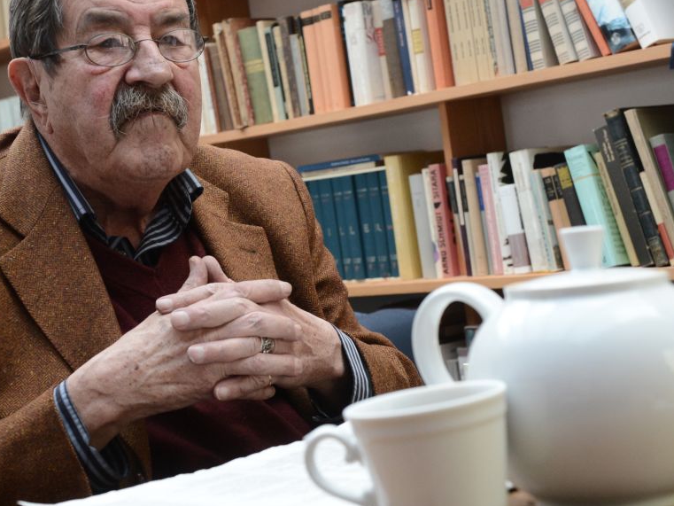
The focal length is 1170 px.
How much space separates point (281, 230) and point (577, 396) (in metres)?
1.11

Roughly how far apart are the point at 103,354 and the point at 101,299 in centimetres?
19

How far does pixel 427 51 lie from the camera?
2703mm

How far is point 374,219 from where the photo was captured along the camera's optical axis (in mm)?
2930

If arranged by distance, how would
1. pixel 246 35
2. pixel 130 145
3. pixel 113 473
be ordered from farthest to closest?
pixel 246 35 > pixel 130 145 > pixel 113 473

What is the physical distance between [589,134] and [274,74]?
840 mm

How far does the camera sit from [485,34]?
8.45 feet

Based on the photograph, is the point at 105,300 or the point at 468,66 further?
the point at 468,66

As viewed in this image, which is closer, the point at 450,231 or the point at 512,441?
the point at 512,441

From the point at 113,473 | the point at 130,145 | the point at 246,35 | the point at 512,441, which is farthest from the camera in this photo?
the point at 246,35

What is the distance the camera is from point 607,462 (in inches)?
25.9

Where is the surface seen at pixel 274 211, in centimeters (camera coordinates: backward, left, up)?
(-176, 10, 6)

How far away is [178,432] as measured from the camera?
1.51 meters

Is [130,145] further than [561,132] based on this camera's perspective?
No

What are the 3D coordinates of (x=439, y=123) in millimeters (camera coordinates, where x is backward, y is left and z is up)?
(-2985, -261, 330)

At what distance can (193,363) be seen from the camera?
1.31 m

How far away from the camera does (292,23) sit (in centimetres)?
300

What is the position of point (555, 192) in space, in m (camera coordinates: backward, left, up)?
(-2.51, -0.47, 0.13)

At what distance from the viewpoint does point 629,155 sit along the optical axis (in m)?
2.32

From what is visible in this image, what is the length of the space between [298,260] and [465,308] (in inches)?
53.3

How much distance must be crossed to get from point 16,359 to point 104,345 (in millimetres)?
109

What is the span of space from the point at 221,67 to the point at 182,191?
153 cm

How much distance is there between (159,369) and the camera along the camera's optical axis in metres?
1.30
